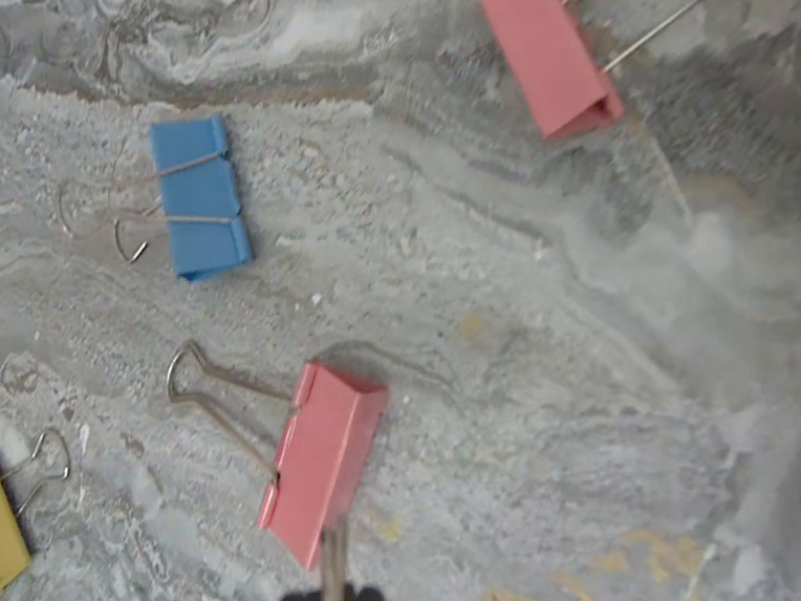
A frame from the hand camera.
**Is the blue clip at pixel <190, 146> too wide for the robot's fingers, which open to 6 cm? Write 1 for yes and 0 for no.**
0

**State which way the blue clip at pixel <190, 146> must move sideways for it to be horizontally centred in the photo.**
right

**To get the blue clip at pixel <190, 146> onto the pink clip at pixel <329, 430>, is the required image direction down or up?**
down

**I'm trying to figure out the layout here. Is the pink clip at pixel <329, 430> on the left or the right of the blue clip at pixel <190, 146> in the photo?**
right

